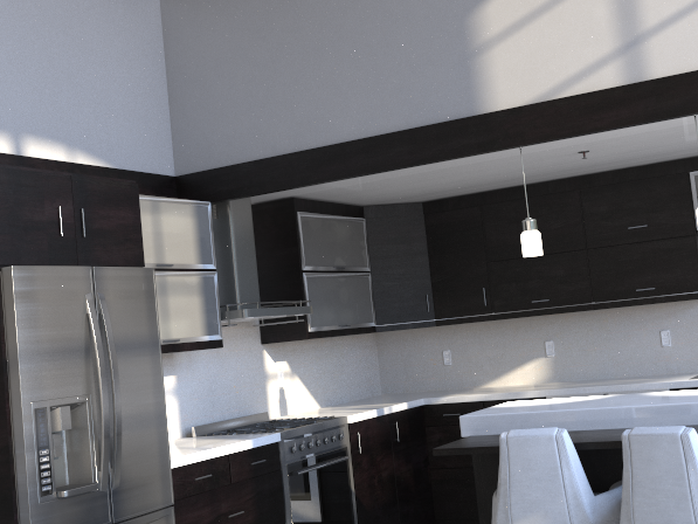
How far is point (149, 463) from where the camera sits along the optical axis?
463cm

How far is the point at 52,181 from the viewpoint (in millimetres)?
4414

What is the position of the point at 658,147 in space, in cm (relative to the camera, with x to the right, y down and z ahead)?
(184, -68, 611)

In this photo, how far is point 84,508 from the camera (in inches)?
168

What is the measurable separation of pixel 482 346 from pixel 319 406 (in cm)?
131

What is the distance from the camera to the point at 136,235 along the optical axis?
15.9 feet

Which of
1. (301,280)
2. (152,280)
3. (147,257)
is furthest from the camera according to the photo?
(301,280)

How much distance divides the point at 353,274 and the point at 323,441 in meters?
1.53

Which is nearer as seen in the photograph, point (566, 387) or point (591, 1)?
point (591, 1)

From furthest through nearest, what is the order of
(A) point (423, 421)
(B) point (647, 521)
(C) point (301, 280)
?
(A) point (423, 421), (C) point (301, 280), (B) point (647, 521)

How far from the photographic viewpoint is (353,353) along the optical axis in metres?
7.75

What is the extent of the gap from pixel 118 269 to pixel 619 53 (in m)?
2.52

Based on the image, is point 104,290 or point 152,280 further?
point 152,280

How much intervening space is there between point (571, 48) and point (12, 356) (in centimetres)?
290

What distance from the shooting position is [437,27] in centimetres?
531

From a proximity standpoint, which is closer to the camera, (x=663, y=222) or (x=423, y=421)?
(x=663, y=222)

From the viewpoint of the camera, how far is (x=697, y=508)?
3.42 meters

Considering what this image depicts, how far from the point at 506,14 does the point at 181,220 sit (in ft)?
6.60

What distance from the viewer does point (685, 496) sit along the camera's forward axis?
3.44 metres

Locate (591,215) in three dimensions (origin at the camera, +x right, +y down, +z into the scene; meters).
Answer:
(1.63, -0.31, 6.92)

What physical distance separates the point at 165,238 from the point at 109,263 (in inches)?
31.5

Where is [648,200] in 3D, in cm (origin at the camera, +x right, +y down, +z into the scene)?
(196, -40, 674)

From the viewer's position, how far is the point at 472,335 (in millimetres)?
7688
